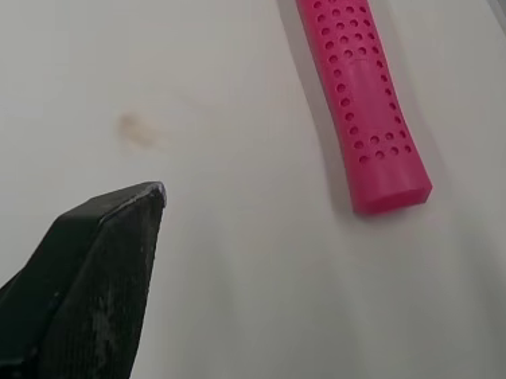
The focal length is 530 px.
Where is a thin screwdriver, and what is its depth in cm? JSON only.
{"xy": [386, 174], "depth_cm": 15.4}
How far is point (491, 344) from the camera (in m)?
0.15
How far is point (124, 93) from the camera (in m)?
0.16
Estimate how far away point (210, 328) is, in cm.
14.4
